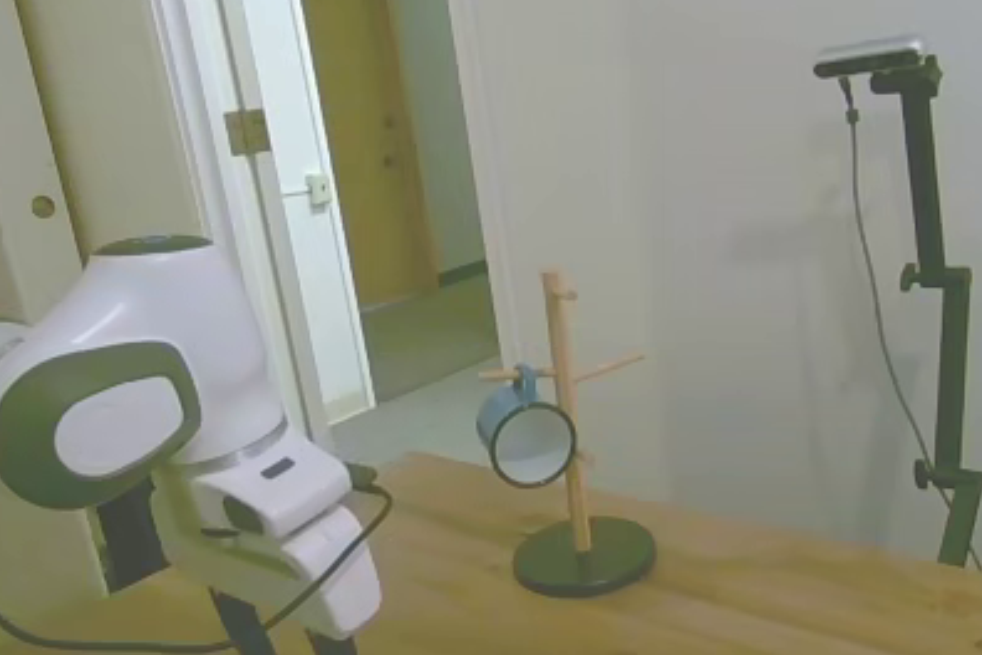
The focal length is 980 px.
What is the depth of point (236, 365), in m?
0.591
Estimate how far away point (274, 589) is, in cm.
63.5
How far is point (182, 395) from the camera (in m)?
0.552
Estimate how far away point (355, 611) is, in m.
0.606
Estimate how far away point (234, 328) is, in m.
0.589
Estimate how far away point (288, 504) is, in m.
0.580
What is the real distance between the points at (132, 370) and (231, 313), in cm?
7.6
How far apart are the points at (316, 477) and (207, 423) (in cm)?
7.2
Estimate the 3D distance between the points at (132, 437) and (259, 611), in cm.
23.8
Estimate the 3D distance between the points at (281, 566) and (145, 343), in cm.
17.0
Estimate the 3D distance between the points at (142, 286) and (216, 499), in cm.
13.7
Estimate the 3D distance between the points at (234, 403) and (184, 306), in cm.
6.8
